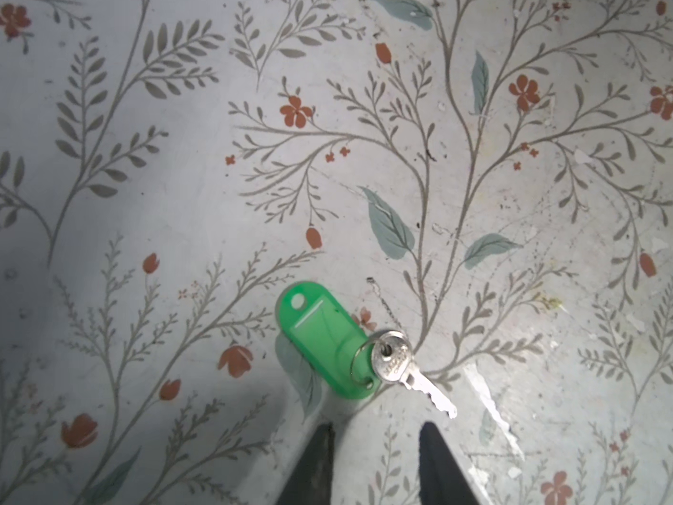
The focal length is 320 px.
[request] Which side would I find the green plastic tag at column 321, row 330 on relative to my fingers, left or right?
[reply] The answer is left.
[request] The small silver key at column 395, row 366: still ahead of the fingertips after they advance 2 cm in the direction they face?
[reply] yes
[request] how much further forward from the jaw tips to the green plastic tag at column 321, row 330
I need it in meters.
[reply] I'd say 0.039 m.
